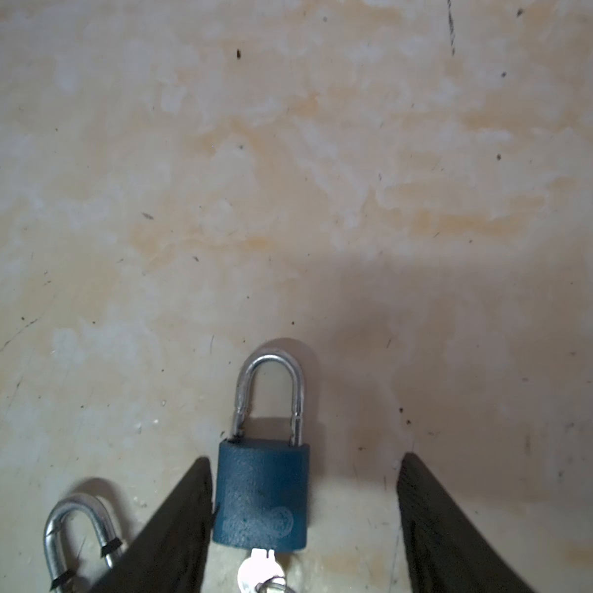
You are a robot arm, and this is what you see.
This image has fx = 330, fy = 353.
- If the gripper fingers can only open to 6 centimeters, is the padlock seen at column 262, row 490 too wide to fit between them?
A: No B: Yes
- A
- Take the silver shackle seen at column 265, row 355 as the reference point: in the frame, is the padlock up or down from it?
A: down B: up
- A
